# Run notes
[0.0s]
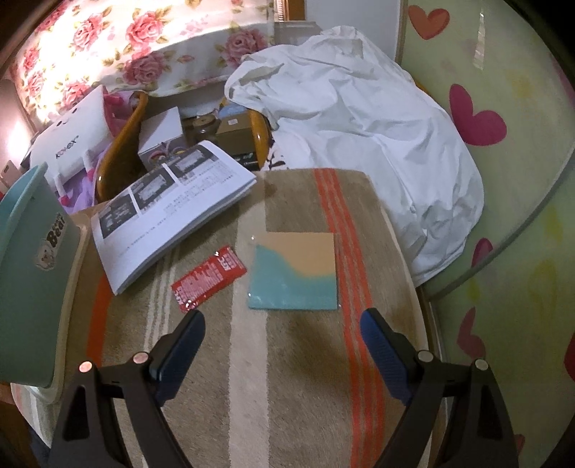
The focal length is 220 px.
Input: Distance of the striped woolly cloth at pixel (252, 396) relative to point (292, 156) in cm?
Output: Approx. 39.4 cm.
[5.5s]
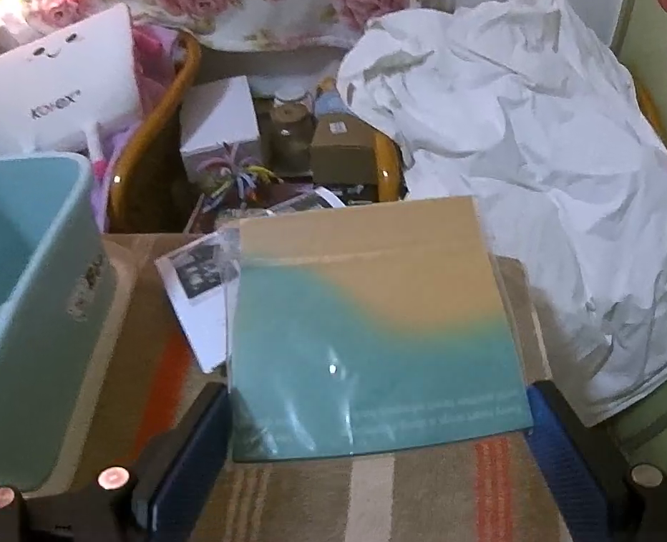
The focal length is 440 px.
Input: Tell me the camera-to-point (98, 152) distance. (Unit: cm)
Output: Approx. 74.0 cm.
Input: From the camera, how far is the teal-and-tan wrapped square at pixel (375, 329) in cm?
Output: Approx. 10.9 cm.
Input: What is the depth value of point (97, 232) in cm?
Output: Approx. 43.5 cm.
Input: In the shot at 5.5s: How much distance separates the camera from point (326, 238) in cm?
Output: Approx. 12.3 cm.
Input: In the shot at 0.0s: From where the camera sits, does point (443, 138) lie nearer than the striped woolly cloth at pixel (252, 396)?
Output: No.
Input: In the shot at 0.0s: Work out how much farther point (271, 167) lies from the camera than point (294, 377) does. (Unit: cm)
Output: Approx. 23.9 cm.
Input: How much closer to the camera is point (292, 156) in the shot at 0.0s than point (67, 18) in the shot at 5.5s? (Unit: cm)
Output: 51.7 cm.
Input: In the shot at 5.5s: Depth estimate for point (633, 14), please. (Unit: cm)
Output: Approx. 77.5 cm.
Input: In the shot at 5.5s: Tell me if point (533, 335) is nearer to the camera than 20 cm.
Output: No.
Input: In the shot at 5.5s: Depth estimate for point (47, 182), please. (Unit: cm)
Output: Approx. 43.3 cm.
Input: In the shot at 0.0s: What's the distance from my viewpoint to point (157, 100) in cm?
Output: Approx. 68.8 cm.
